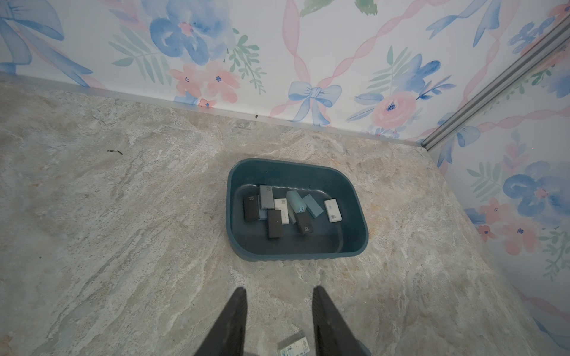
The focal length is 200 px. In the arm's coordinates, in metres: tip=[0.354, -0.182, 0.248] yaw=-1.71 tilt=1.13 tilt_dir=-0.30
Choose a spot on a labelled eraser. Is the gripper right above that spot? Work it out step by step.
Labelled eraser: pixel (280, 202)
Spot straight below the gripper: (228, 323)
Gap right in the image ≈ 0.068 m
Gap up in the image ≈ 0.178 m
Image right, in the arm's axes = (cos(yaw), sin(yaw)) = (cos(-1.71), sin(-1.71)) = (-0.139, -0.990)
Image up, in the arm's axes = (-sin(yaw), cos(yaw)) = (0.990, -0.139)
Move = gap right · image right + gap up · image up = 0.068 · (-0.139, -0.990) + 0.178 · (0.990, -0.139) = (0.167, -0.092) m
New position = tip + move = (0.354, -0.182) + (0.167, -0.092) = (0.521, -0.274) m
Length of the move = √(0.167² + (-0.092)²) = 0.191 m
Lined up (within 0.02 m)? 0.191 ≥ 0.02, so no
